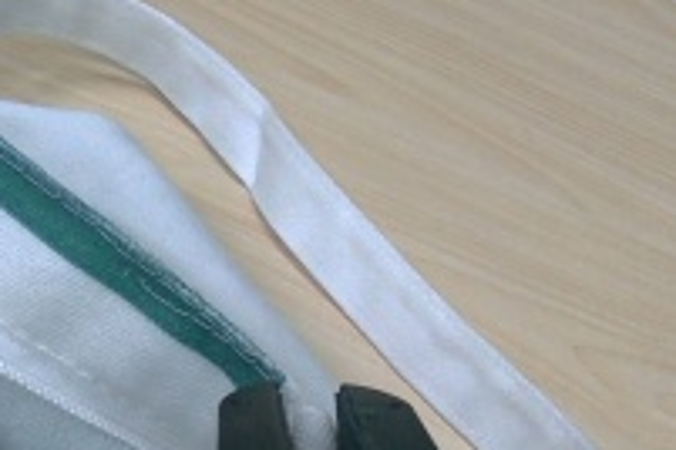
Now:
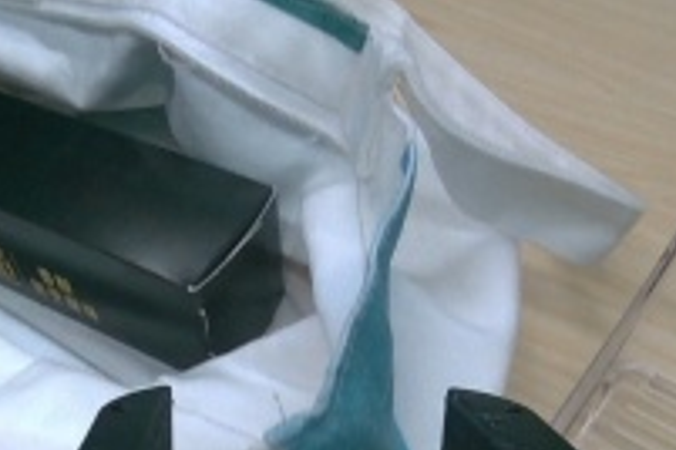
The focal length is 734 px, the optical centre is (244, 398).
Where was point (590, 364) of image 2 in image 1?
out of view
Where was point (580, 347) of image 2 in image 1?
out of view
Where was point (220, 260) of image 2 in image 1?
out of view
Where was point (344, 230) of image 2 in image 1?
out of view
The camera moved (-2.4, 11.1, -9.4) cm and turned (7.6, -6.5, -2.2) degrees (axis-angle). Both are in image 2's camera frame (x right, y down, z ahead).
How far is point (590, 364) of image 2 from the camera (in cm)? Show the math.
Same point in image 1: out of view, so can't triangulate
Estimated depth ~ 25.1 cm
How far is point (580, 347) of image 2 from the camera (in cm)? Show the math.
Same point in image 1: out of view, so can't triangulate
Estimated depth ~ 25.6 cm
